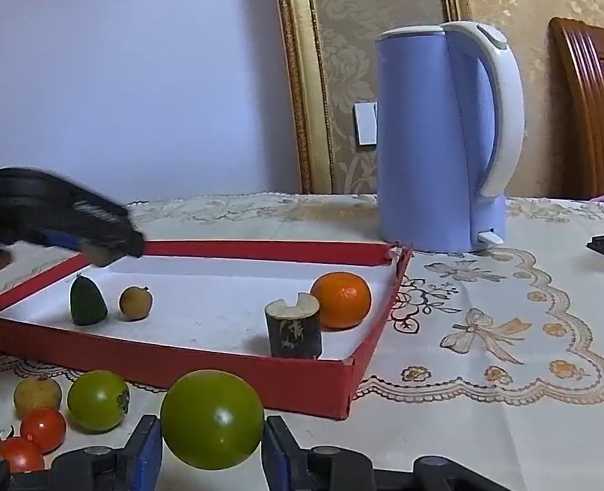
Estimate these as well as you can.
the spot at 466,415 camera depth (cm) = 23.8
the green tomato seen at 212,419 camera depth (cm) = 12.3
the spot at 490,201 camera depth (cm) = 47.4
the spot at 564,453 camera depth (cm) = 20.0
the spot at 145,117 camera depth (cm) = 109.7
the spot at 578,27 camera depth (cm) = 94.4
